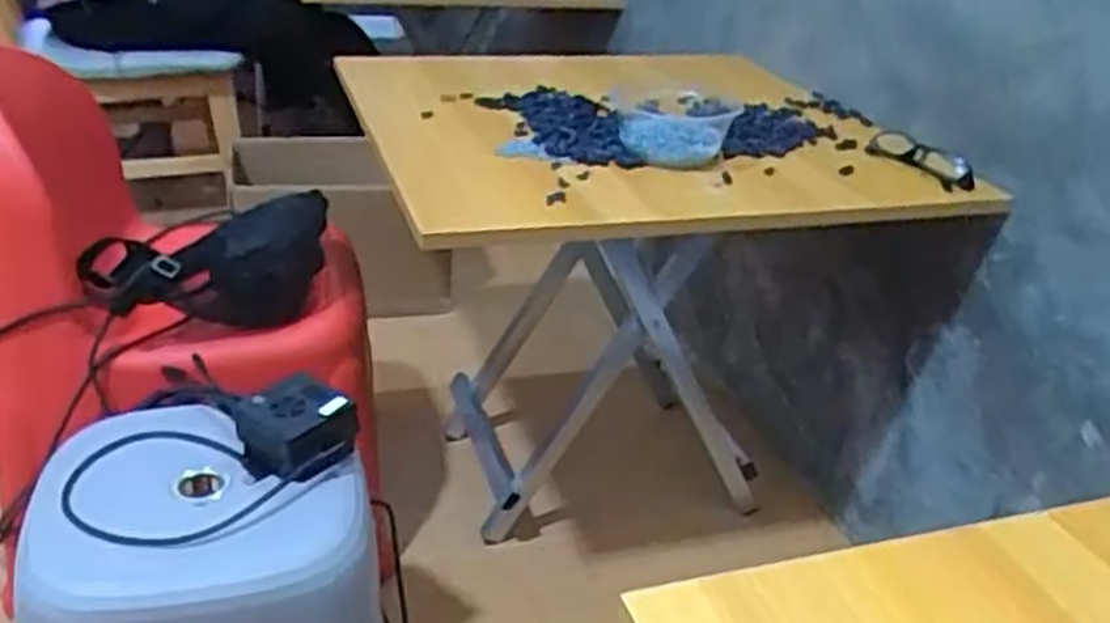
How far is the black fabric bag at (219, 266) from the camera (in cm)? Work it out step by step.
Edge pixels: (76, 274), (328, 215)
True size ≈ 26.7 cm
Apparent size = √((328 - 76)² + (274 - 215)²) = 259 px
Focal length ≈ 960 px
Depth = focal length × true size / apparent size = 960 × 26.7 / 259 = 99.0 cm
